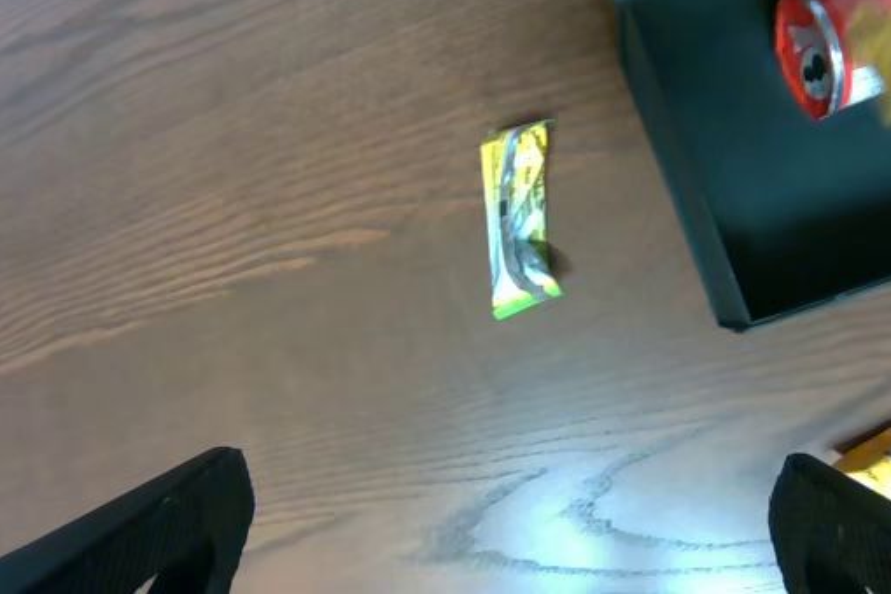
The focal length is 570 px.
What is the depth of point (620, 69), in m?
0.371
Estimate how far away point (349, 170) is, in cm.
41.2
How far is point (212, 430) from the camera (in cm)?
42.8
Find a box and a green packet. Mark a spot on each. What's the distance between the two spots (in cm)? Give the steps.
Box: pixel (830, 205), depth ≈ 33.6 cm
Green packet: pixel (515, 148), depth ≈ 35.2 cm
Offset across the image ≈ 19.1 cm
Depth offset = 35.2 - 33.6 = 1.6 cm
Straight-line distance = √(offset across the image² + depth offset²) = √(19.1² + 1.6²) = 19.2 cm
